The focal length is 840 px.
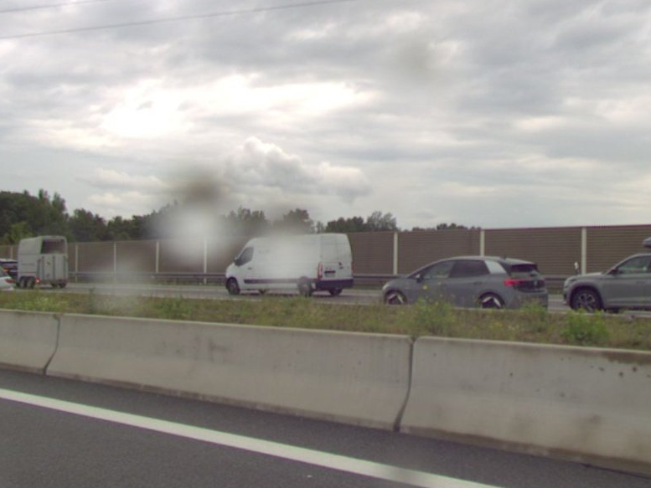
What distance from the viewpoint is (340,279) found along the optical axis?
3193 cm

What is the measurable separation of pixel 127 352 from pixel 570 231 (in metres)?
29.0

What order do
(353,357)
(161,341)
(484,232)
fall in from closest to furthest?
1. (353,357)
2. (161,341)
3. (484,232)

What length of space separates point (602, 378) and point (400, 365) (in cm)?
186

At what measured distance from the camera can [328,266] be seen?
1278 inches

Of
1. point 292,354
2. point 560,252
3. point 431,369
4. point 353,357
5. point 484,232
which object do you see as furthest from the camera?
point 484,232

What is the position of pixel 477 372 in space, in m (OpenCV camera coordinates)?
(1.24, 1.02, 6.80)

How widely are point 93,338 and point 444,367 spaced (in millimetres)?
5412

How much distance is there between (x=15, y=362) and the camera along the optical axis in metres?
11.8

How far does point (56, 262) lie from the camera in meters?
46.2

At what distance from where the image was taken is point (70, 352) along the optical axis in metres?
11.0

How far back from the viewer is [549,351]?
6389 millimetres

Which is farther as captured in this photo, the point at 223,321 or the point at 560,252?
the point at 560,252

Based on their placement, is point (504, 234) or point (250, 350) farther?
point (504, 234)

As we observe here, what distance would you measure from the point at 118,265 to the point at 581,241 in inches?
1348

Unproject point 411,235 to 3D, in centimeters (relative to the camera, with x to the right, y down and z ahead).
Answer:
(430, -40, 4149)

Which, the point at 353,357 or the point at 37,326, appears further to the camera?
the point at 37,326

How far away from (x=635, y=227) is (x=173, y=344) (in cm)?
2874

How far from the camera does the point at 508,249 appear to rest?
125ft

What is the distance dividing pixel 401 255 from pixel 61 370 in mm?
31683

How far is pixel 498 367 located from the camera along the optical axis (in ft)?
21.9

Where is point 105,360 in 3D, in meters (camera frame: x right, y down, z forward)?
(-2.72, 1.41, 10.42)

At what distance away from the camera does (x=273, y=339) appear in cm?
850
